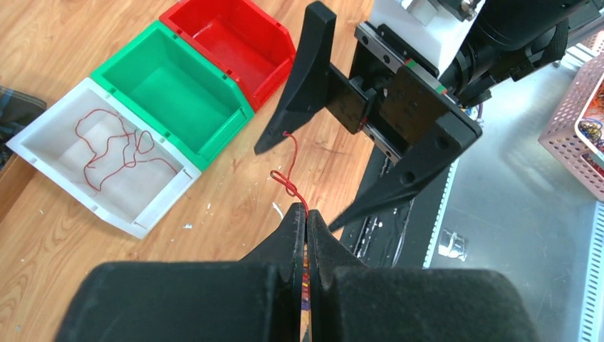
Checking: how far is the red plastic bin at [240, 38] from the green plastic bin at [158, 76]? No need to be exact.

15 centimetres.

the white plastic bin at [141, 192], width
No need to be exact.

12 centimetres.

Depth of the white plastic bin at [141, 192] from the viewer? No need to be exact.

45 centimetres.

What's the range from the camera to the green plastic bin at [158, 76]? No need to be exact.

48 centimetres.

